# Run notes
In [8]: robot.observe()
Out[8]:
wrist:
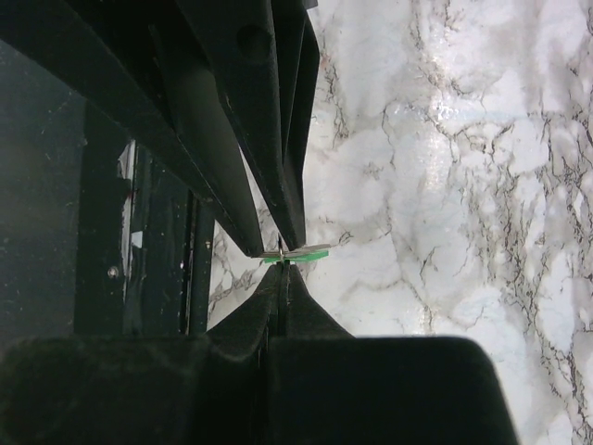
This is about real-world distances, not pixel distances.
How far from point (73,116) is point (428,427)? It's about 44.6cm.
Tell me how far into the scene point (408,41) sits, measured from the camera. Somewhere near 30.3cm.
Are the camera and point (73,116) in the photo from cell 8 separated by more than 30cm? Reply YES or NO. YES
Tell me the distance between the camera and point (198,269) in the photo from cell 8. Roughly 35.0cm from the viewpoint.
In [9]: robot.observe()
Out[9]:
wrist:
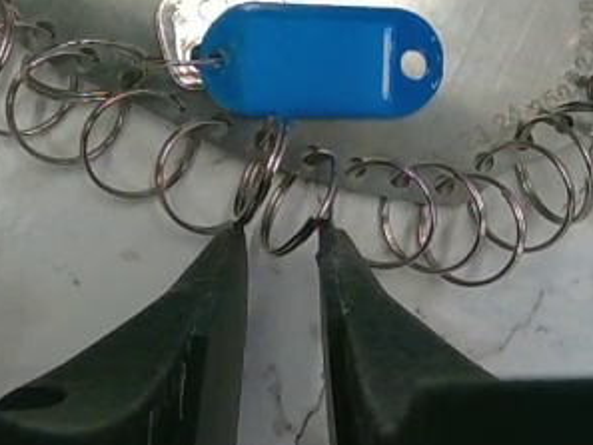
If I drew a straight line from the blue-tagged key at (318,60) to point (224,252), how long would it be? Best guess: 4.2cm.
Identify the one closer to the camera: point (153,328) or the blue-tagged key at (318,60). Point (153,328) is closer.
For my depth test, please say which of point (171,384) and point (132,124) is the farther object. That's point (132,124).
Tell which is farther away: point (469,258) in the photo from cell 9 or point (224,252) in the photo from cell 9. That would be point (469,258) in the photo from cell 9.
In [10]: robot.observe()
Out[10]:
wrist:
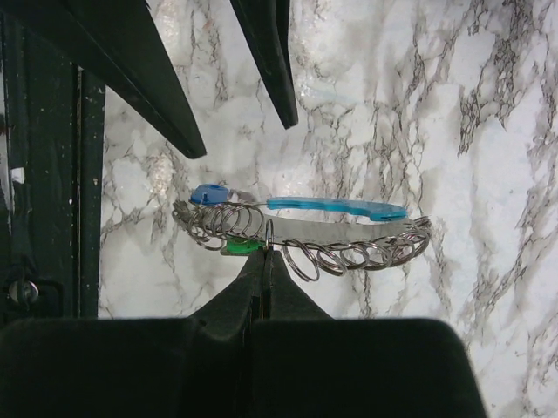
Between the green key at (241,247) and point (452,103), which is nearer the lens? That would be the green key at (241,247).
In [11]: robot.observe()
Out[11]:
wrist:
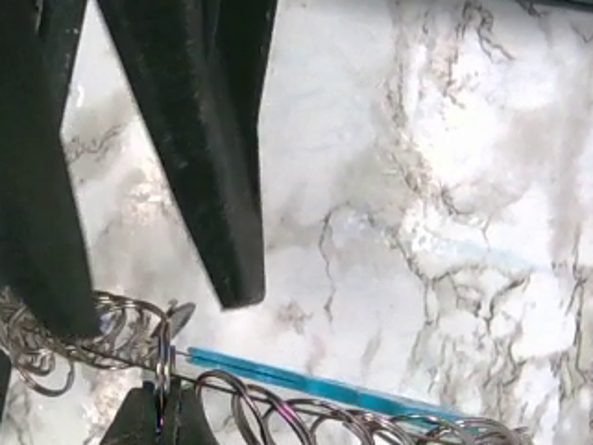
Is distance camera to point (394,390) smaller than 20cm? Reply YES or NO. NO
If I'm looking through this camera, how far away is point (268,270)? About 37.1cm from the camera.
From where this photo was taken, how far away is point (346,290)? Point (346,290) sits about 36.9cm away.
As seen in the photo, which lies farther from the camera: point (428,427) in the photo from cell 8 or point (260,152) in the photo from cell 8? The more distant is point (260,152) in the photo from cell 8.
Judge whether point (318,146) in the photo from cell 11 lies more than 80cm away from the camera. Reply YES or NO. NO
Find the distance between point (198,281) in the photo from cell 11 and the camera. It's roughly 37.1cm from the lens.
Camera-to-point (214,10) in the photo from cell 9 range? I'd say 15.5cm.
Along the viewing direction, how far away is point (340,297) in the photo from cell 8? I'd say 31.5cm.
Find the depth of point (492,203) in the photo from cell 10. Point (492,203) in the photo from cell 10 sits about 39.5cm away.
